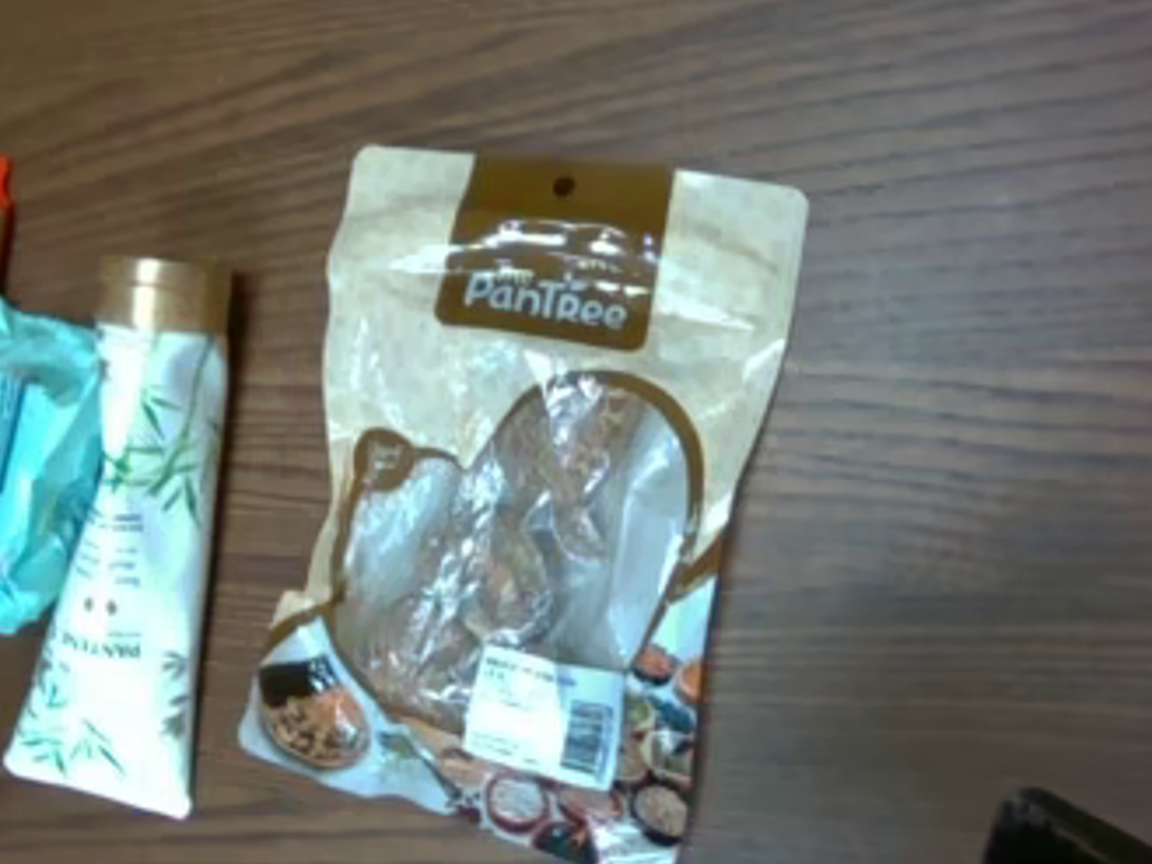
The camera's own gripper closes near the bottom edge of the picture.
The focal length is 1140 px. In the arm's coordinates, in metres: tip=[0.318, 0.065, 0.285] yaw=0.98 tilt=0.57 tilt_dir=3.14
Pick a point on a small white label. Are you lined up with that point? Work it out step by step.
Small white label: pixel (547, 704)
Going straight down, the gripper lands at: (734, 574)
Error right in the picture: about -0.056 m
Error up in the picture: about -0.042 m
Picture right, in the arm's axes = (cos(yaw), sin(yaw)) = (cos(0.98), sin(0.98)) = (0.557, 0.830)
Picture up, in the arm's axes = (-sin(yaw), cos(yaw)) = (-0.830, 0.557)
Move = error right * picture right + error up * picture up = -0.056 * (0.557, 0.830) + (-0.042) * (-0.830, 0.557) = (0.004, -0.070) m
Target = tip + move = (0.318, 0.065) + (0.004, -0.070) = (0.322, -0.005) m
Length of the move = sqrt(0.004^2 + (-0.070)^2) = 0.070 m
Lined up (within 0.02 m)? 0.070 >= 0.02, so no
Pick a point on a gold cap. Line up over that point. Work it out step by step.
Gold cap: pixel (166, 295)
Going straight down, the gripper lands at: (734, 574)
Error right in the picture: about -0.193 m
Error up in the picture: about 0.094 m
Picture right, in the arm's axes = (cos(yaw), sin(yaw)) = (cos(0.98), sin(0.98)) = (0.557, 0.830)
Picture up, in the arm's axes = (-sin(yaw), cos(yaw)) = (-0.830, 0.557)
Move = error right * picture right + error up * picture up = -0.193 * (0.557, 0.830) + 0.094 * (-0.830, 0.557) = (-0.186, -0.108) m
Target = tip + move = (0.318, 0.065) + (-0.186, -0.108) = (0.132, -0.043) m
Length of the move = sqrt((-0.186)^2 + (-0.108)^2) = 0.215 m
Lined up before the move (within 0.02 m)? 0.215 >= 0.02, so no
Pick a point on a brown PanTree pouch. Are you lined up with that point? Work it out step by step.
Brown PanTree pouch: pixel (561, 292)
Going straight down, the gripper lands at: (734, 574)
Error right in the picture: about -0.053 m
Error up in the picture: about 0.092 m
Picture right, in the arm's axes = (cos(yaw), sin(yaw)) = (cos(0.98), sin(0.98)) = (0.557, 0.830)
Picture up, in the arm's axes = (-sin(yaw), cos(yaw)) = (-0.830, 0.557)
Move = error right * picture right + error up * picture up = -0.053 * (0.557, 0.830) + 0.092 * (-0.830, 0.557) = (-0.106, 0.007) m
Target = tip + move = (0.318, 0.065) + (-0.106, 0.007) = (0.212, 0.072) m
Length of the move = sqrt((-0.106)^2 + 0.007^2) = 0.106 m
Lined up (within 0.02 m)? 0.106 >= 0.02, so no
